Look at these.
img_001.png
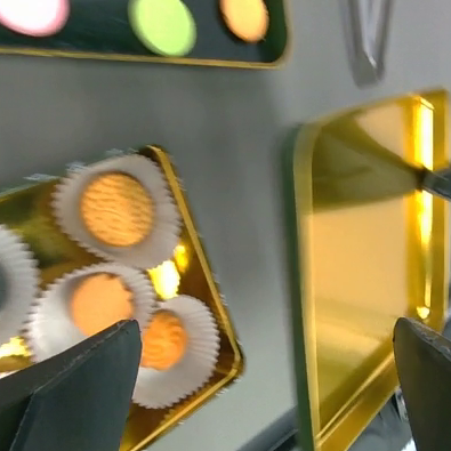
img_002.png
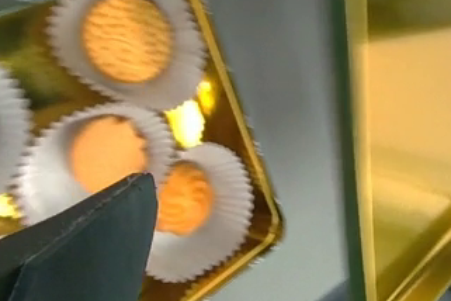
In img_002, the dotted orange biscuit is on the left.
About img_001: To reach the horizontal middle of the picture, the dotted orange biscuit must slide right.
